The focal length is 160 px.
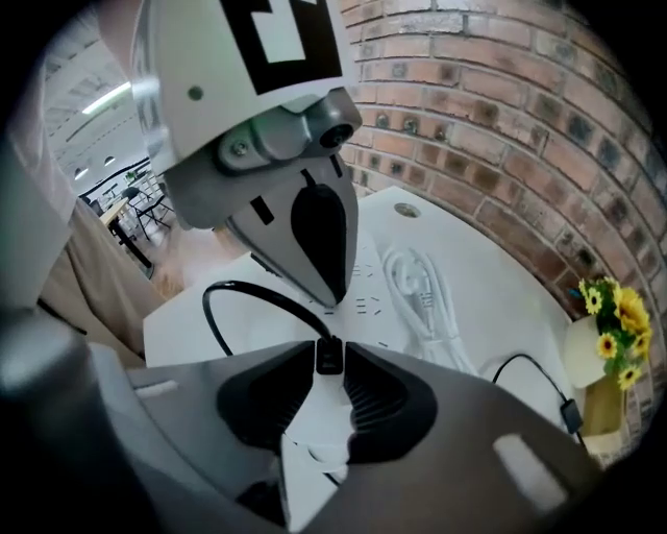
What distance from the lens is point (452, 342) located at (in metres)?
0.115

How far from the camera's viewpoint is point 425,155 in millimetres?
283

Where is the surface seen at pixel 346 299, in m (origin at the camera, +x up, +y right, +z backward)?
(-0.034, 0.012, -0.142)

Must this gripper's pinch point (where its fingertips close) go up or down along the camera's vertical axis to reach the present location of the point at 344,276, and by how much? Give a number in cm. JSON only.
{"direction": "up", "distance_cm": 4.2}

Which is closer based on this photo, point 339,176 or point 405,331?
point 339,176

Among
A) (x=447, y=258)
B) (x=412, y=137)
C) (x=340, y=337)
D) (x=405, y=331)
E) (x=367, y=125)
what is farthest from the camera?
(x=367, y=125)

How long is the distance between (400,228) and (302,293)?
221 millimetres

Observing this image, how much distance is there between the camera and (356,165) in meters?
0.444

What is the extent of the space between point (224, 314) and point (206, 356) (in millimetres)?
50

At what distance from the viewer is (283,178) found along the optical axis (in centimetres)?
8.7

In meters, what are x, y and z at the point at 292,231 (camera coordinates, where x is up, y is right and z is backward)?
(0.021, -0.027, -0.099)

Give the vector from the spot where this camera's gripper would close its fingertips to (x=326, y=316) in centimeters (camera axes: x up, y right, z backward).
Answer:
(0.7, 0.1, -2.5)

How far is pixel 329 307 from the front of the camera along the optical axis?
13.3 centimetres

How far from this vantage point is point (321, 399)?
0.298ft

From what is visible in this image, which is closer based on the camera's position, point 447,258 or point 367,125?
point 447,258

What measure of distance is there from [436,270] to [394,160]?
0.348m

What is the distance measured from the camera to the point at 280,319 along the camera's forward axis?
6.10 inches

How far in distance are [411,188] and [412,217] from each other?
0.130m

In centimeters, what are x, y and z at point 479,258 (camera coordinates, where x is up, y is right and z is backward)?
(1.0, 26.3, -22.2)

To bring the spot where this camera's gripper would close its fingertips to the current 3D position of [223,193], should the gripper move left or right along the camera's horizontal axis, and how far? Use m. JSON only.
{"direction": "left", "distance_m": 0.046}

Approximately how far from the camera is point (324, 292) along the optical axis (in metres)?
0.124

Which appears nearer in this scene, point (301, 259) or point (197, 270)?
point (301, 259)

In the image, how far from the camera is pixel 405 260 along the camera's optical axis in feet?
0.542

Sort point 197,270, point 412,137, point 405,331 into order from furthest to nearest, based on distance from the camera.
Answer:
1. point 197,270
2. point 412,137
3. point 405,331

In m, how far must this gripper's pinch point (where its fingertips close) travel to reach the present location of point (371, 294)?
0.063

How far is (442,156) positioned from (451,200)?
9.9cm

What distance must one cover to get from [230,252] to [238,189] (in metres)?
1.508
